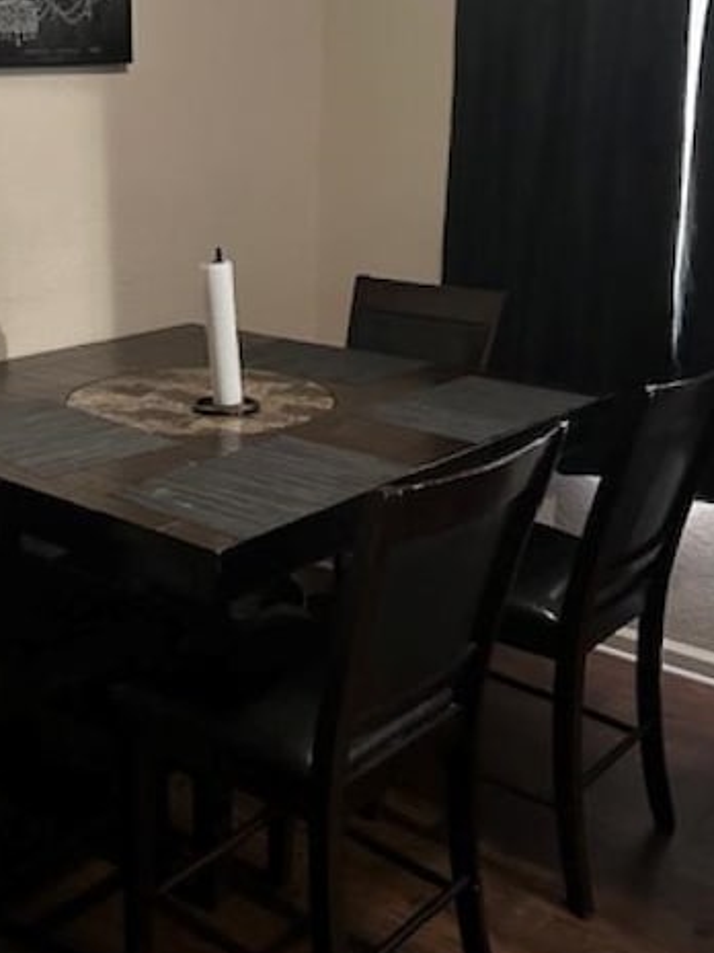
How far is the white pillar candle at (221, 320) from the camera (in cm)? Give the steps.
Opposite edges: (216, 250), (229, 412)
True size ≈ 28.0 cm
Size in pixels = √((229 − 216)² + (412 − 250)²) = 163 px
Focal length ≈ 1230 px
Distance from the camera = focal length × true size ÷ size in pixels = 1230 × 28.0 ÷ 163 = 211.3 cm
